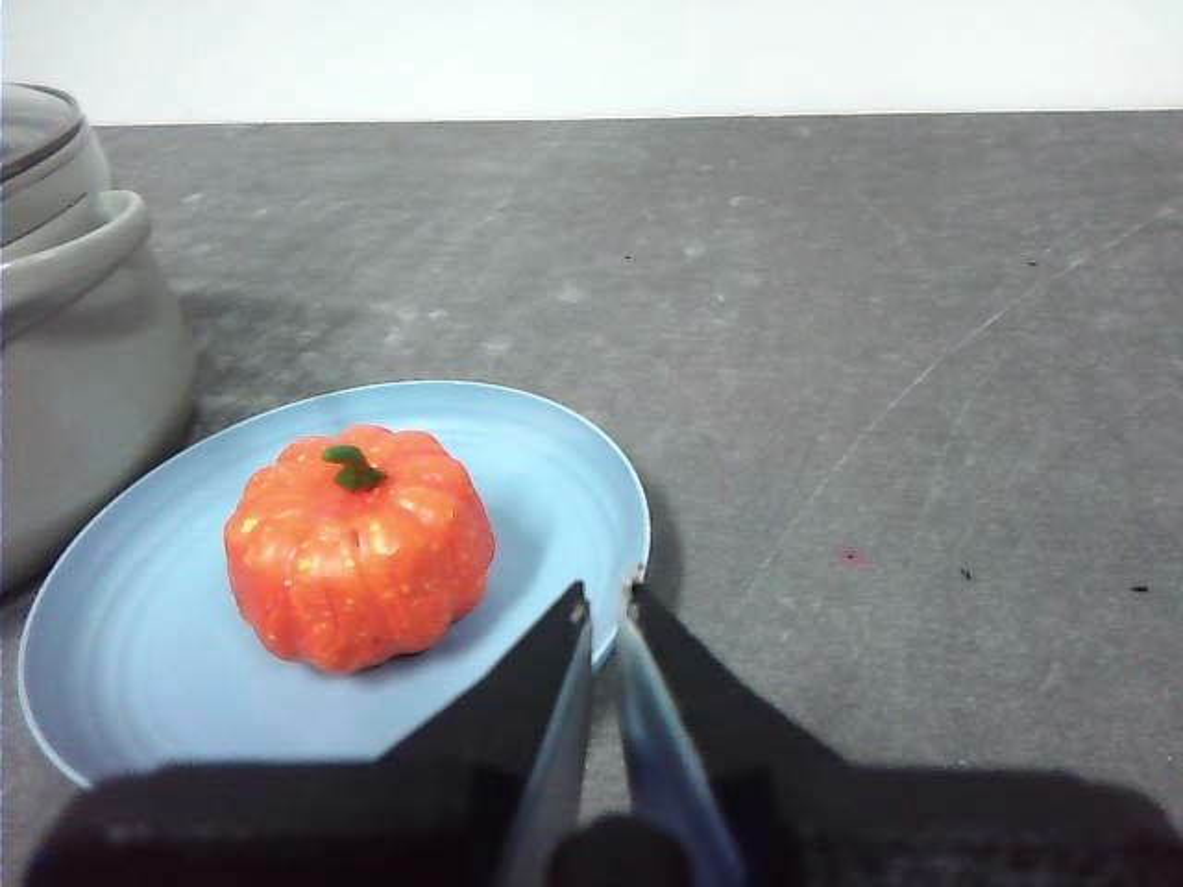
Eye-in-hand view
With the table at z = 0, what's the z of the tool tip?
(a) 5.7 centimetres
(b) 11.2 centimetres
(b)
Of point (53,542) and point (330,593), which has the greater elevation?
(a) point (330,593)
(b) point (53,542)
(a)
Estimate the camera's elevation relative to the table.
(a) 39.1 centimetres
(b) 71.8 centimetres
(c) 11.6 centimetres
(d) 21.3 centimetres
(d)
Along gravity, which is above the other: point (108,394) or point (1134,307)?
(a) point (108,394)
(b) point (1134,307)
(a)
